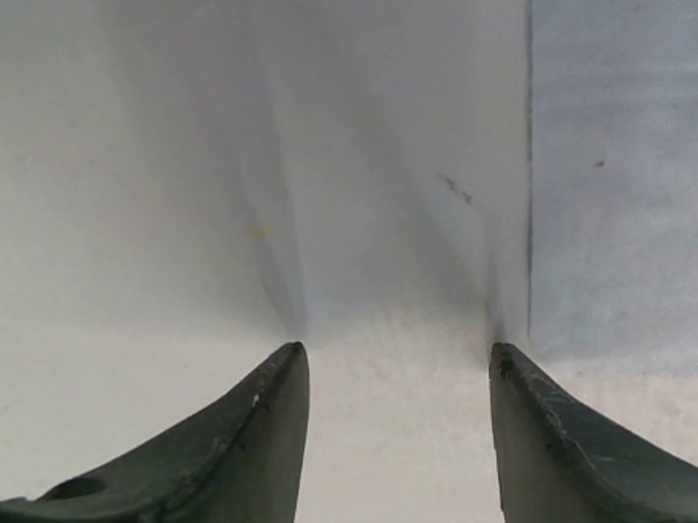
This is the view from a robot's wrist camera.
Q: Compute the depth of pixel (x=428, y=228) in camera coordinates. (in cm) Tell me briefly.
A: From where the picture was taken, pixel (x=428, y=228) is about 13.7cm away.
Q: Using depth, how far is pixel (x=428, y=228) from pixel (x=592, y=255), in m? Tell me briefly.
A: The distance from pixel (x=428, y=228) to pixel (x=592, y=255) is 0.034m.
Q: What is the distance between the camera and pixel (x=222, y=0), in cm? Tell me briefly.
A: From the viewpoint of this photo, pixel (x=222, y=0) is 12.2cm away.
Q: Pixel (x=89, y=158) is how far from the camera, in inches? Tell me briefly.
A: Looking through the camera, pixel (x=89, y=158) is about 5.6in away.
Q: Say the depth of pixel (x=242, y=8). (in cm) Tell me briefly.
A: Relative to the camera, pixel (x=242, y=8) sits at a depth of 12.2cm.
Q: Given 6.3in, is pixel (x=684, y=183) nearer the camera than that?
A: Yes.
